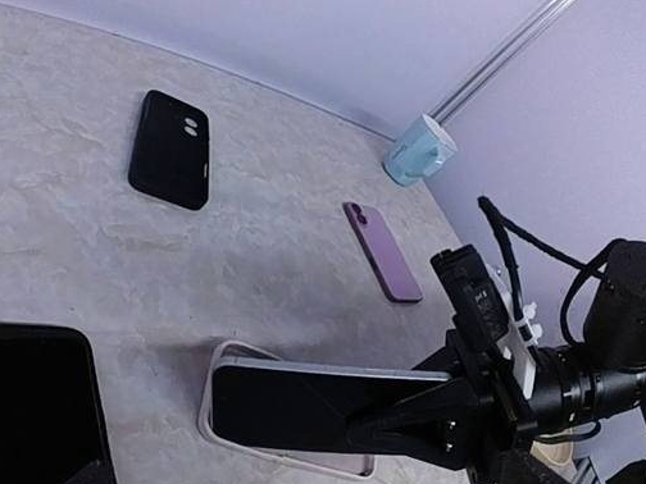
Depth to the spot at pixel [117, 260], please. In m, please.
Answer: 0.305
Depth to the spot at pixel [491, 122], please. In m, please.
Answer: 0.865
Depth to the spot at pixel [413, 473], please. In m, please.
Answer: 0.365
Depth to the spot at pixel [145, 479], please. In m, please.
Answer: 0.221
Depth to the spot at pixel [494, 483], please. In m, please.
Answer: 0.232
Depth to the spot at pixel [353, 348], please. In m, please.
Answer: 0.418
